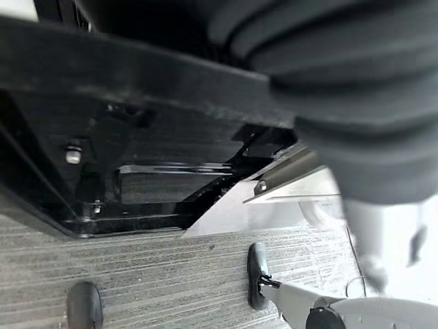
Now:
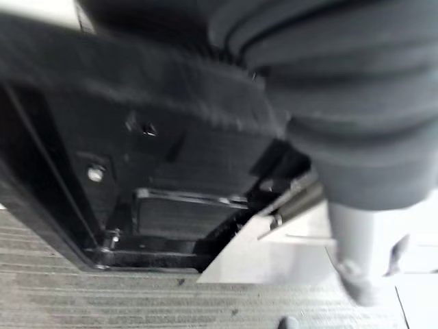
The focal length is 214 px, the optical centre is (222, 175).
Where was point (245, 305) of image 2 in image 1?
[220, 241]
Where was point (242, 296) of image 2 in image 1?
[218, 234]
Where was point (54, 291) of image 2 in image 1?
[33, 250]
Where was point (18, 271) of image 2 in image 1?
out of view
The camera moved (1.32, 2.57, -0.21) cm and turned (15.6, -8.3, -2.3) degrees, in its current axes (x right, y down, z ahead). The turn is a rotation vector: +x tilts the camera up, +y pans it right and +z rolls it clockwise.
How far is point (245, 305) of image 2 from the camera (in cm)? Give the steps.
In image 1: (220, 241)
Lens distortion: small
With the camera's turn undone = (220, 241) rotated by (-15.6, 8.3, 2.3) degrees = (249, 314)
Parallax in y = 314 - 305 = 9 px, too small to triangulate
Depth ≈ 62.3 cm
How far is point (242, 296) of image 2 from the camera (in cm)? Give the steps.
In image 1: (218, 234)
Lens distortion: small
With the camera's turn undone = (218, 234) rotated by (-15.6, 8.3, 2.3) degrees = (247, 305)
Parallax in y = 305 - 296 = 9 px, too small to triangulate
Depth ≈ 63.3 cm
